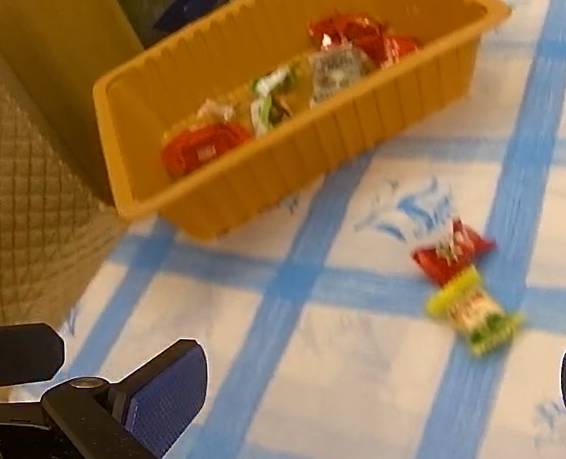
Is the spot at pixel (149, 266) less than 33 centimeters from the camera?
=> No
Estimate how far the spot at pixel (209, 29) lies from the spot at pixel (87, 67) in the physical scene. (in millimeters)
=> The direct distance between the spot at pixel (87, 67) and the spot at pixel (209, 29) works out to 592 millimeters.
